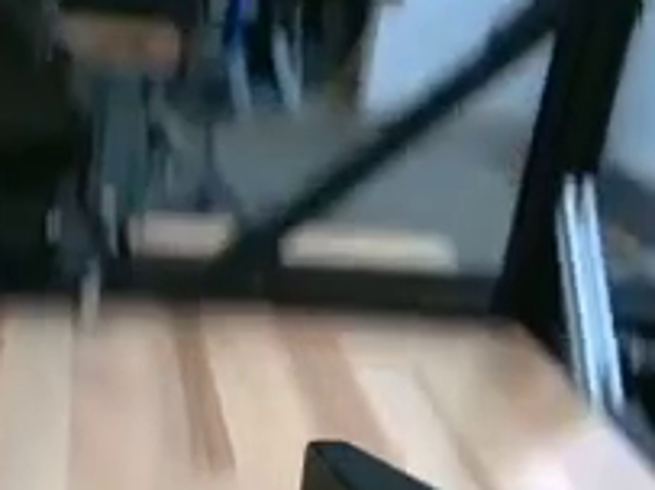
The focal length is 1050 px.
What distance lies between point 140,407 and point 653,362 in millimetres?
418

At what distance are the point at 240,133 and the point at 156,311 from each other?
281.4 cm

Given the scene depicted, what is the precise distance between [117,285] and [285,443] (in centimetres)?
21.1

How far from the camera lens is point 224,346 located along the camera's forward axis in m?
0.70

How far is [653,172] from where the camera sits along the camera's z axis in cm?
464.9

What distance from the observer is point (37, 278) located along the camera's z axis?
70.7cm

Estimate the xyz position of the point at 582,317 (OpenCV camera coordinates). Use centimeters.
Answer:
(16.0, 4.9, 74.7)

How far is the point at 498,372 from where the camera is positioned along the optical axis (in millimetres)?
738

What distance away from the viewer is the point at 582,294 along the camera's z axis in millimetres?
753

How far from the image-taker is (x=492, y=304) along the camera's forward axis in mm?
819

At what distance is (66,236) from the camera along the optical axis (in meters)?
0.73

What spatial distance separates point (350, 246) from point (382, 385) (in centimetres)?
21.1

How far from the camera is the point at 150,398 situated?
0.61m

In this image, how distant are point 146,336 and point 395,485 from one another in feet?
1.98

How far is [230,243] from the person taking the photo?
0.76 meters

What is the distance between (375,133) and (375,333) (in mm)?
138

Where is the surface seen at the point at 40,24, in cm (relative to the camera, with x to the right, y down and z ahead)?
(-8.2, -6.4, 29.5)

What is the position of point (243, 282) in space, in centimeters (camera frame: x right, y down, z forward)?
(-6.2, 2.7, 76.5)
